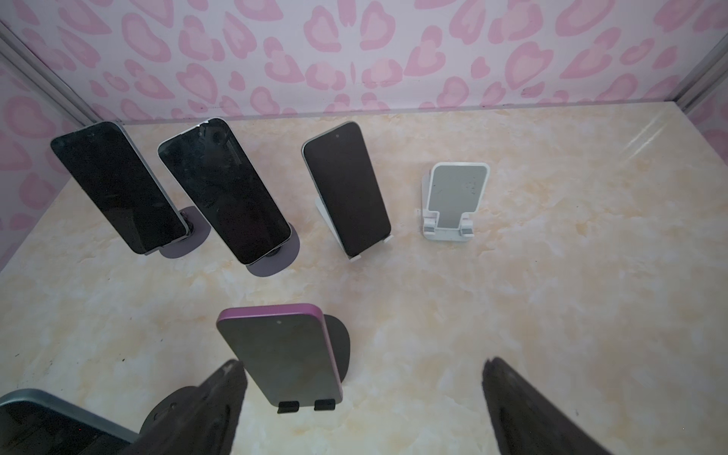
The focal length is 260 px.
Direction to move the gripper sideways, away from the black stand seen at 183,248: right.
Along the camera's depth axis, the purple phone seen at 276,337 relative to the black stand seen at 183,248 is closer.
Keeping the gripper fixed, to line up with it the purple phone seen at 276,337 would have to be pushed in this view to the right.
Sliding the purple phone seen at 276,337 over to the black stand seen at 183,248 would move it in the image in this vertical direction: up.
